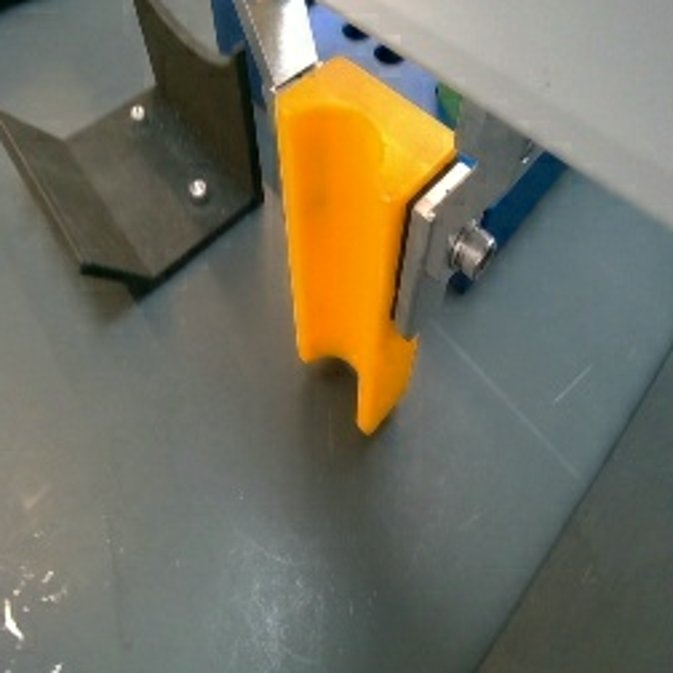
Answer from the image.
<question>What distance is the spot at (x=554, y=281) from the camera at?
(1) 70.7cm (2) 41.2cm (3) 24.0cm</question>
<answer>3</answer>
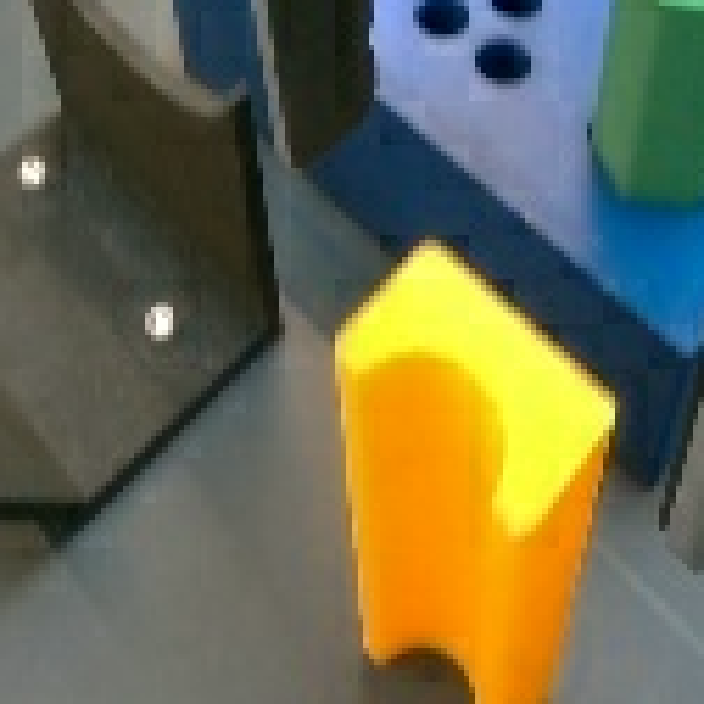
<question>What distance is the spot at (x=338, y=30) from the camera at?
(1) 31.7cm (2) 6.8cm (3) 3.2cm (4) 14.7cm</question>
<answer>4</answer>
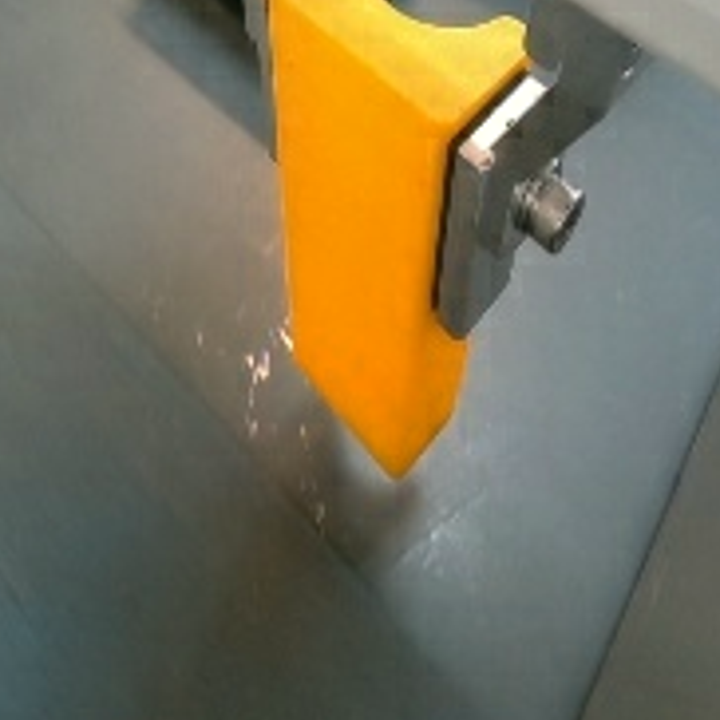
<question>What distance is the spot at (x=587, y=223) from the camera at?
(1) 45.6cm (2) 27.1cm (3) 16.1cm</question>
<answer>2</answer>
